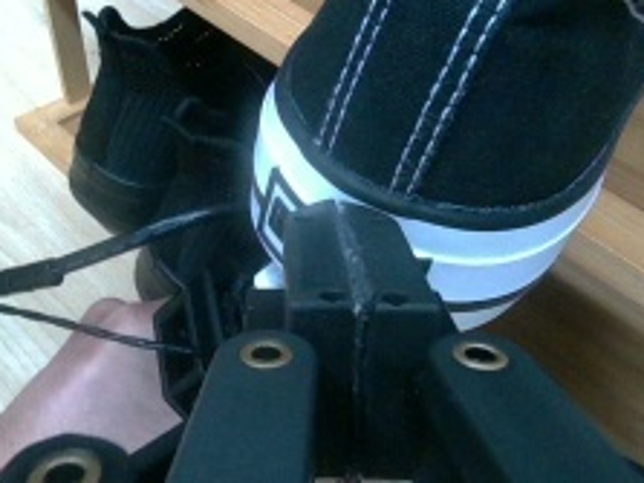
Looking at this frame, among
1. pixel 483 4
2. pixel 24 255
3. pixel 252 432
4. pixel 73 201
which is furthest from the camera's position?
pixel 73 201

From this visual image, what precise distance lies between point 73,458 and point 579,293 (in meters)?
0.376

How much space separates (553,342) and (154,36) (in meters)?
0.281

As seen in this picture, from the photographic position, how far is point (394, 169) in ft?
0.412

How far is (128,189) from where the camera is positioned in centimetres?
33.1

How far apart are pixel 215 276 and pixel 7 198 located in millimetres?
217

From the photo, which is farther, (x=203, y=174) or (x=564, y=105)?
(x=203, y=174)

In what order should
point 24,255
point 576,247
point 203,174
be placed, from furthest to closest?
1. point 24,255
2. point 203,174
3. point 576,247

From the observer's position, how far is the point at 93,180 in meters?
0.335

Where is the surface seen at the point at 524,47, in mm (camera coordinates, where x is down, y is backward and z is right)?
(-36, -120, 38)

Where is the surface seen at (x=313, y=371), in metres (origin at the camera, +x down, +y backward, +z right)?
(0.015, -0.071, -0.001)

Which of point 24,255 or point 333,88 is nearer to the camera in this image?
point 333,88

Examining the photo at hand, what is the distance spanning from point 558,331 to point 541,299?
2.2 cm

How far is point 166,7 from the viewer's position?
0.528m

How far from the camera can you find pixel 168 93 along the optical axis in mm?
302

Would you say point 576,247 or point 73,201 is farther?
point 73,201

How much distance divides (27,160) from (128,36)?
0.450 ft

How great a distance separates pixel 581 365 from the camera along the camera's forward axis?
358mm

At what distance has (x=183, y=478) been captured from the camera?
0.179 ft

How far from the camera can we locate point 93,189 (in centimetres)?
33.7

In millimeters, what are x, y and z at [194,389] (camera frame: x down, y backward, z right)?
(50, -211, -43)

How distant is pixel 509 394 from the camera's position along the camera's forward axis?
0.223 ft
